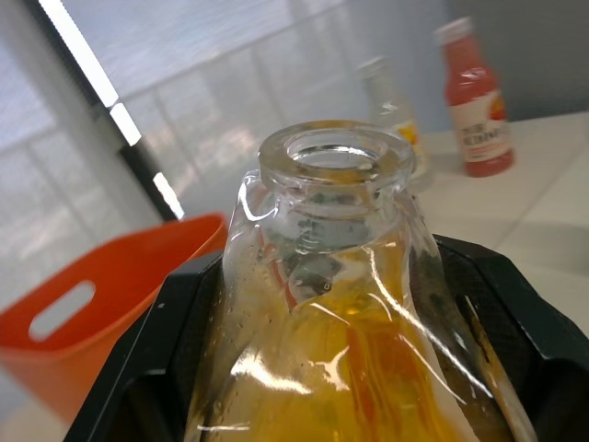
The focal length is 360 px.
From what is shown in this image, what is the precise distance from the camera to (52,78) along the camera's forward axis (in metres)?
0.58

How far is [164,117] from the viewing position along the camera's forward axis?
683 mm

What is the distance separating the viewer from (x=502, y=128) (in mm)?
458

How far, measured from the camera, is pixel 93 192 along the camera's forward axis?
62.0 cm

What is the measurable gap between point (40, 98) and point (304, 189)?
26.04 inches

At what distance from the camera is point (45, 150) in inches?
22.83

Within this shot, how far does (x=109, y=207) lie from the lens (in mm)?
635

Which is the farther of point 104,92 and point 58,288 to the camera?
point 104,92

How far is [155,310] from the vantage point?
0.226 feet

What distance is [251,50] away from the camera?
0.76m

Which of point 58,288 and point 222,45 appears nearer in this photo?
point 58,288

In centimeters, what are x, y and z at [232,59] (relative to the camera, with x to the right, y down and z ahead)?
(-12.6, -33.0, 74.3)

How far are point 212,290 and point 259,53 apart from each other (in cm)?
78.6

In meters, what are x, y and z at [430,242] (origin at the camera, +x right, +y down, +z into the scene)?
(0.032, 0.005, 0.084)

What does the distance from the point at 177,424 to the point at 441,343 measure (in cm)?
5.1

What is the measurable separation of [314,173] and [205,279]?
3.4 centimetres

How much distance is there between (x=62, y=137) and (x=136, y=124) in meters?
0.12

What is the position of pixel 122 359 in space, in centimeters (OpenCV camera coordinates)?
(-2.9, 2.4, 6.2)

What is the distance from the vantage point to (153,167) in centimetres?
66.5

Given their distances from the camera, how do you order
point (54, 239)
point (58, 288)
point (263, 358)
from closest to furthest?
point (263, 358) → point (58, 288) → point (54, 239)

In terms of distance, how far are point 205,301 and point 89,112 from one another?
64.0 centimetres

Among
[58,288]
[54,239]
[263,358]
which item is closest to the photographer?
[263,358]

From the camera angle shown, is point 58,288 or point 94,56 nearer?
point 58,288
